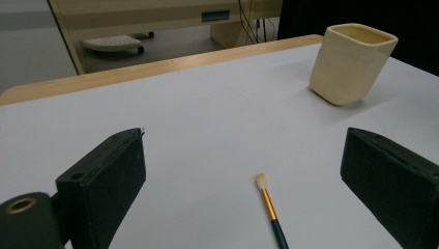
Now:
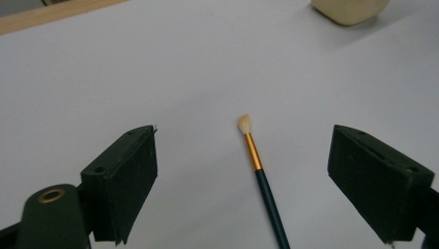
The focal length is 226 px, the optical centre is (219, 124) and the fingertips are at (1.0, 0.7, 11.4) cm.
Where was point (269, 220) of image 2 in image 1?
out of view
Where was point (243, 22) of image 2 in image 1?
[256, 97]
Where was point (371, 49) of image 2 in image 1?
[359, 125]
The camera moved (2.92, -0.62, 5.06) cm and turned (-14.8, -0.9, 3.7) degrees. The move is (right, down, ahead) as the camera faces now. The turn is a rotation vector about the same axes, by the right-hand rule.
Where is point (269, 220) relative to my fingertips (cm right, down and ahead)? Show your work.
Match in image 1: out of view, so can't triangulate
Depth ≈ 16.6 cm
Right of the camera = (x - centre x) * depth / focal length = (269 - 219) * 16.6 / 226 = 3.7 cm
Down from the camera = (y - centre y) * depth / focal length = (220 - 124) * 16.6 / 226 = 7.1 cm
From the fingertips = (right, down, depth) - fingertips = (3.7, 7.1, 16.6) - (1.0, 0.7, 11.4) = (2.7, 6.4, 5.2) cm
Between the fingers? no
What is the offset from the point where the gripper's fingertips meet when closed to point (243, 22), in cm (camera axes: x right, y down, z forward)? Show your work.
Match in image 1: (256, 97)
Lens distortion: small
Corrected for the turn = (256, 97) rotated by (14.8, 0.9, -3.7) degrees = (258, 32)
Shift in x = 258 - 243 = 15 px
Pixels from centre = 258 - 219 = 39 px
Depth = (focal length * move right - pixels from centre * move ahead) / shift = (226 * 2.92 - 39 * 5.06) / 15 = (659.92 - 197.34) / 15 = 462.58 / 15 = 30.8 cm
Right of the camera ≈ 3.3 cm
Down from the camera ≈ -14.1 cm
From the fingertips = (right, down, depth) - fingertips = (3.3, -14.1, 30.8) - (1.0, 0.7, 11.4) = (2.3, -14.8, 19.4) cm
Between the fingers? no
